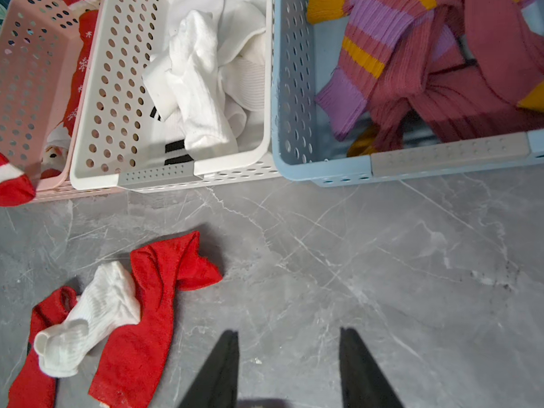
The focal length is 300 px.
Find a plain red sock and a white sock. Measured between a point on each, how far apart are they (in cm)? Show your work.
Plain red sock: at (170, 266), depth ≈ 29.7 cm
White sock: at (108, 309), depth ≈ 30.0 cm
Difference in the image plane ≈ 7.6 cm
Depth difference = 30.0 - 29.7 = 0.3 cm
Straight-line distance = √(difference in the image plane² + depth difference²) = √(7.6² + 0.3²) = 7.6 cm
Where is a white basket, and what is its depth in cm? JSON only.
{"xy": [120, 148], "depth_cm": 33.2}
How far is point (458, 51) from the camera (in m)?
0.246
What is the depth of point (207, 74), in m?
0.271
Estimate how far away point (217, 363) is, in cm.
7.7
